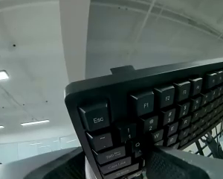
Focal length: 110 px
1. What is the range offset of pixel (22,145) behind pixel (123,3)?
8.1ft
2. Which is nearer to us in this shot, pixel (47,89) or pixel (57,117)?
pixel (47,89)
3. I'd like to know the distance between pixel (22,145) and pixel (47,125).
5.2ft
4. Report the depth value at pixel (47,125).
17.1ft
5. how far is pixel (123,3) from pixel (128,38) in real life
2.9ft
